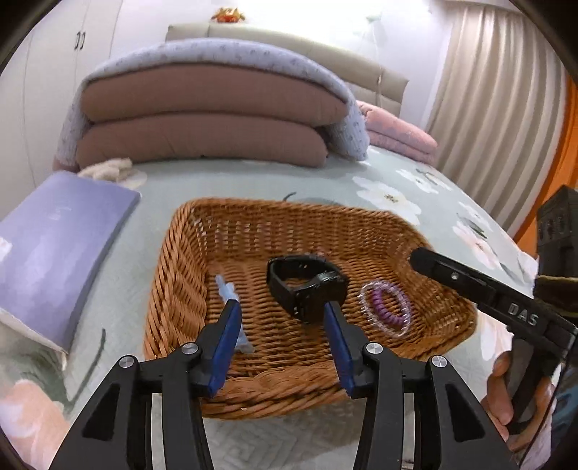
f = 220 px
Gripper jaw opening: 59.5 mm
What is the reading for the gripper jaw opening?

The gripper jaw opening reads 59.5 mm.

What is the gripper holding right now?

Nothing

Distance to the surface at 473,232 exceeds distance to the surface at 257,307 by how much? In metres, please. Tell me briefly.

by 0.326 m

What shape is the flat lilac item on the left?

Rectangular

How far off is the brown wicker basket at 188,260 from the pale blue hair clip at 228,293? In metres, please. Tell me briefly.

0.044 m

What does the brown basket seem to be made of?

Woven wicker

